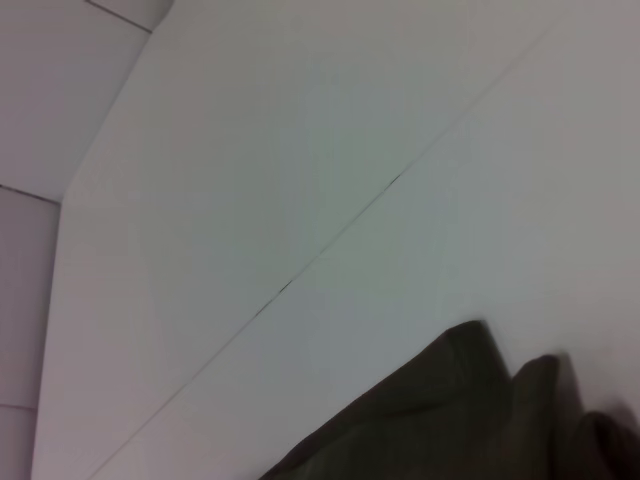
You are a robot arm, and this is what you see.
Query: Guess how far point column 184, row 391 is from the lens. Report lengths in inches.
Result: roughly 19.9 in
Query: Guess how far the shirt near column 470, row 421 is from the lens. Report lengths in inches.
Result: roughly 9.9 in
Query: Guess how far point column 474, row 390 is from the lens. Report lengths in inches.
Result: roughly 10.1 in
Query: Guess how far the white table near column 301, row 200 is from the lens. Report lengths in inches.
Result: roughly 16.9 in
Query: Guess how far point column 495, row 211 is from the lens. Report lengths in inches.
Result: roughly 11.0 in
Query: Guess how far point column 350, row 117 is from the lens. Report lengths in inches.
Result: roughly 16.0 in
